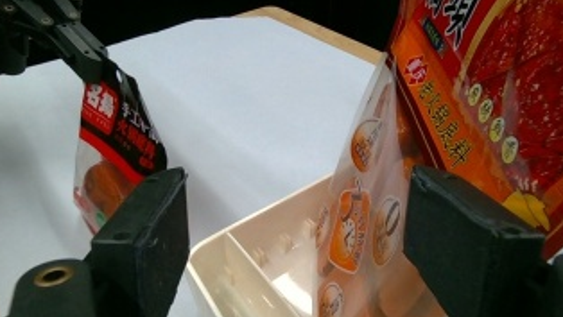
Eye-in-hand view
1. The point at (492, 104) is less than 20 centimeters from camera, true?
Yes
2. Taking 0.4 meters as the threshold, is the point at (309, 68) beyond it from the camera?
Yes
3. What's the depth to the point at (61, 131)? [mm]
429 millimeters
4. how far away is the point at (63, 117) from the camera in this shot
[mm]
451 millimeters
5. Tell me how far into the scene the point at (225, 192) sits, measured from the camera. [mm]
366 millimeters
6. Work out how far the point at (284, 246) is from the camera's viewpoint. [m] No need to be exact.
0.30 meters
